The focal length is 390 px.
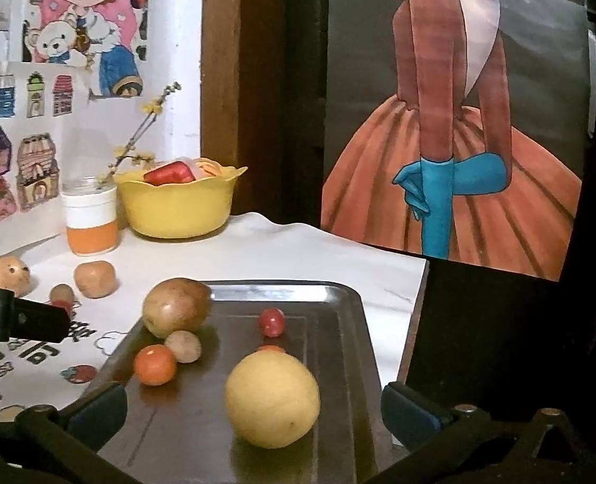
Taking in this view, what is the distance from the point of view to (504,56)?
0.69 meters

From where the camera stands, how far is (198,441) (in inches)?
8.54

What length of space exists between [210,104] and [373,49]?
373 mm

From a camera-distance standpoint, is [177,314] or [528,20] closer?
[177,314]

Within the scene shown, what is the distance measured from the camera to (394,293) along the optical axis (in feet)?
1.51

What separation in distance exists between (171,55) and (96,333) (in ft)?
1.90

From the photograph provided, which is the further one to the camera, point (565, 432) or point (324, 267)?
point (324, 267)

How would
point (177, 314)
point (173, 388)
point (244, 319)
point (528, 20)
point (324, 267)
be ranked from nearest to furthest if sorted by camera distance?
point (173, 388) → point (177, 314) → point (244, 319) → point (324, 267) → point (528, 20)

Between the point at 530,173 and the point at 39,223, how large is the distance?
3.018ft

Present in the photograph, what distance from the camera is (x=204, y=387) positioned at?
26.9cm

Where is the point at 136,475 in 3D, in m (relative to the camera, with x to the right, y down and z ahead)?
(-0.091, 0.133, 0.183)

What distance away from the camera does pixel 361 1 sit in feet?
2.45

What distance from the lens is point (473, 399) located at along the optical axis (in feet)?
3.04

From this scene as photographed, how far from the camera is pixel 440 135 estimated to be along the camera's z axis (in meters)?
0.79

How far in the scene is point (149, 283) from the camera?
17.50 inches

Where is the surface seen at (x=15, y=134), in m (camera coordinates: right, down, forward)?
(-0.359, -0.154, 0.402)

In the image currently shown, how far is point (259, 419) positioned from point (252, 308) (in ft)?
0.64

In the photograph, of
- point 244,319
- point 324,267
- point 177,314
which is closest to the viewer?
point 177,314

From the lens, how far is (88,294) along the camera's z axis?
1.251ft

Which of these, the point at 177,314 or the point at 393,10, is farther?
the point at 393,10

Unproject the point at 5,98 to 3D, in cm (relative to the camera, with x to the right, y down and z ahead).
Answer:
(-36.3, -20.1, 37.8)

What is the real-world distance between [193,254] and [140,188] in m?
0.12

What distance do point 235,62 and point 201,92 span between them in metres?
0.09
